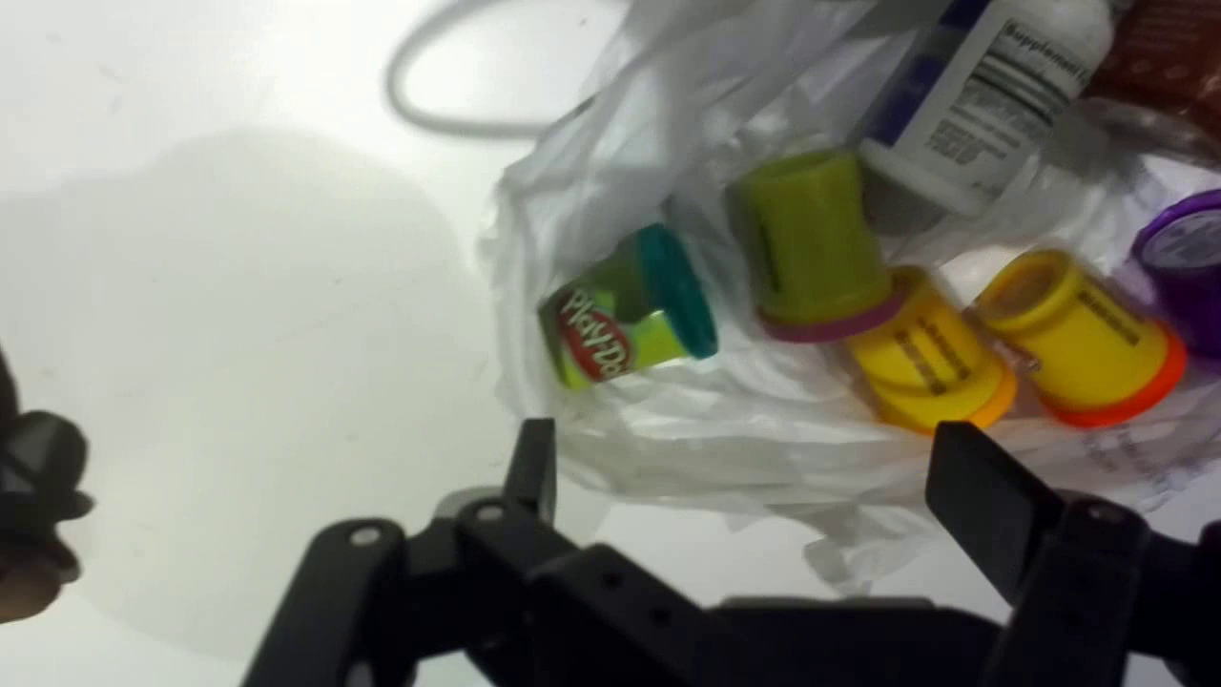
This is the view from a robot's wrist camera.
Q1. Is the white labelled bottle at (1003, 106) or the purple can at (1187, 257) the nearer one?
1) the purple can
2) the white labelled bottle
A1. 2

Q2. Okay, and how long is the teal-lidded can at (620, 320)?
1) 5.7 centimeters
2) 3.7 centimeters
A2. 1

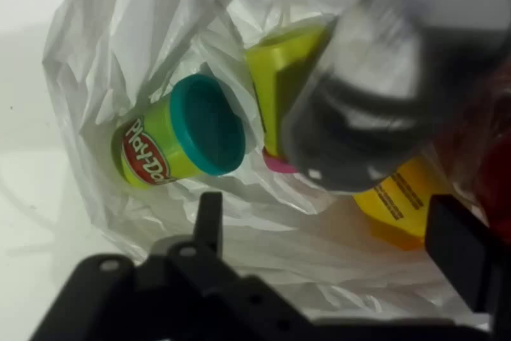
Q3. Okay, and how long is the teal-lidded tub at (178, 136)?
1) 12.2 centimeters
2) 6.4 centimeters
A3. 2

